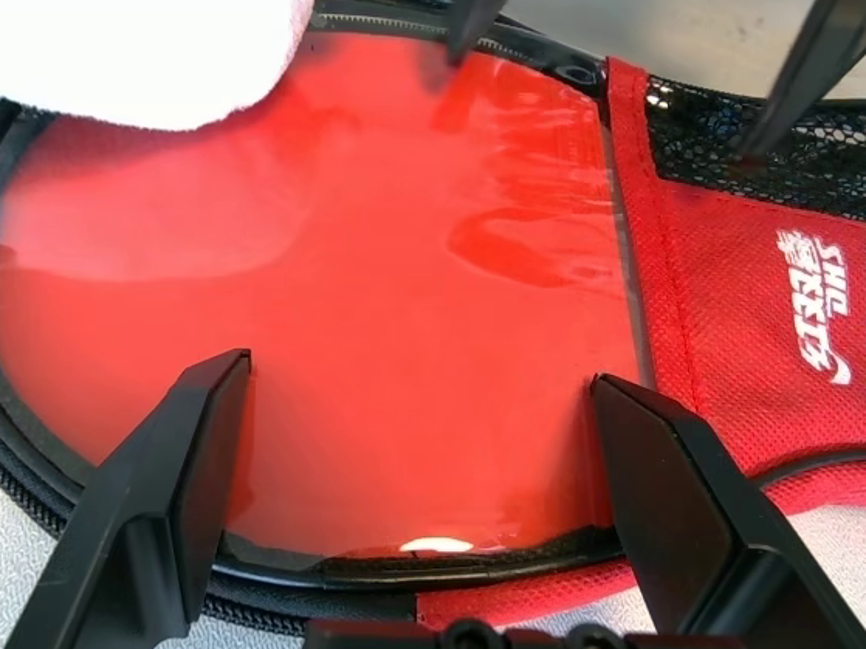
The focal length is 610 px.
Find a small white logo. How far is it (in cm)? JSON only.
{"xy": [820, 281], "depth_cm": 14.3}
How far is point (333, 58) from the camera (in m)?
0.169
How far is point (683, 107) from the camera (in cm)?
17.7
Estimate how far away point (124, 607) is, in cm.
7.6
